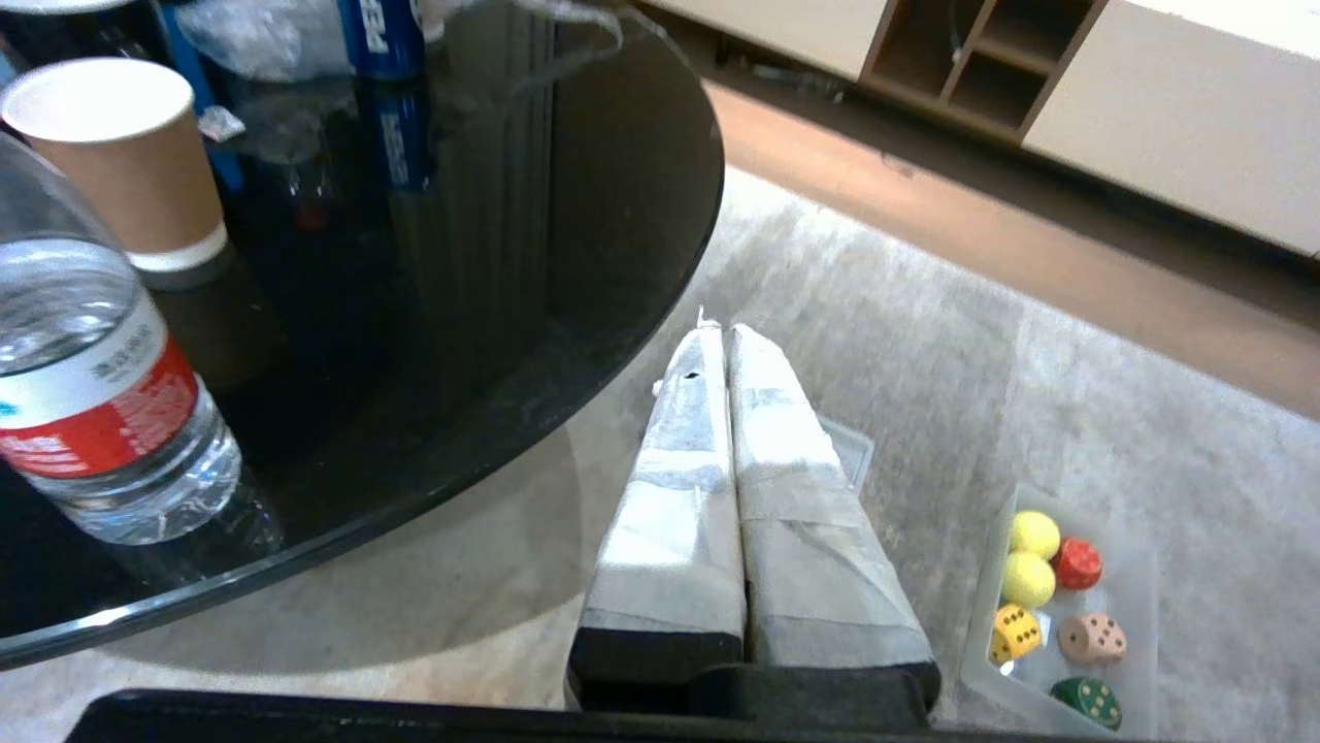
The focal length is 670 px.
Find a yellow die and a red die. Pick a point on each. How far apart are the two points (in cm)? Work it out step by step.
Yellow die: at (1015, 641), depth ≈ 74.7 cm
Red die: at (1079, 566), depth ≈ 82.5 cm
Offset across the image ≈ 13.7 cm
Depth offset = 82.5 - 74.7 = 7.8 cm
Total distance = √(offset across the image² + depth offset²) = √(13.7² + 7.8²) = 15.8 cm
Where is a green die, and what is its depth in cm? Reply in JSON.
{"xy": [1084, 692], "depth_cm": 71.8}
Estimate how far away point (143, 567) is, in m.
0.289
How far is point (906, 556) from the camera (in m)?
0.854
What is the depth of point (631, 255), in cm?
47.6
